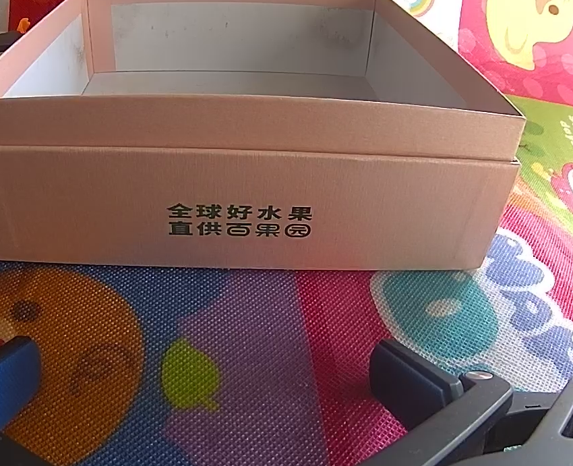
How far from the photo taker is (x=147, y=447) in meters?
0.128

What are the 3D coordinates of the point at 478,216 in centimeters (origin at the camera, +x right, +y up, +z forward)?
(7.3, 0.6, 18.1)

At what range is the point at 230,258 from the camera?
18.1 cm

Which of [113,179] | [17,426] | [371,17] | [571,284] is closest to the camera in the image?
[17,426]

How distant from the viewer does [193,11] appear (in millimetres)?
308

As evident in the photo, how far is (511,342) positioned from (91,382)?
0.477 feet

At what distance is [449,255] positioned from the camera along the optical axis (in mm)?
191

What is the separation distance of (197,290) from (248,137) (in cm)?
6.5

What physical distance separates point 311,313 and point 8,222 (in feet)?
0.374

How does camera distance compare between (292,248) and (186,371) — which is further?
(292,248)

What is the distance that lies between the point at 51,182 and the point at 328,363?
0.109m

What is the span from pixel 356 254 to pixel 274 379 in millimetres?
58

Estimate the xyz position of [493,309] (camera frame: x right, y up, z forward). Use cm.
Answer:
(8.1, -2.9, 18.2)

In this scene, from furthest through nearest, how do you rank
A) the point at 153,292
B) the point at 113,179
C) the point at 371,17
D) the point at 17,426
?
the point at 371,17 > the point at 153,292 > the point at 113,179 > the point at 17,426

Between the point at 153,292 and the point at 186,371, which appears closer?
the point at 186,371

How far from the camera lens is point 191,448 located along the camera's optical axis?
5.14 inches

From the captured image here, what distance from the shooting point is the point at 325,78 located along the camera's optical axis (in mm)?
337

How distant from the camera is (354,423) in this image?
0.471 ft

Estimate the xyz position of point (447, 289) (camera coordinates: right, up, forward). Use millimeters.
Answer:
(64, -22, 190)

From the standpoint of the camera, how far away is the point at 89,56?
301mm

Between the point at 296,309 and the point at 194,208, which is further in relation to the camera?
the point at 296,309

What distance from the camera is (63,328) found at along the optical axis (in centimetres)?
15.6

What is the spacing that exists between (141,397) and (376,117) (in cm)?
10.7
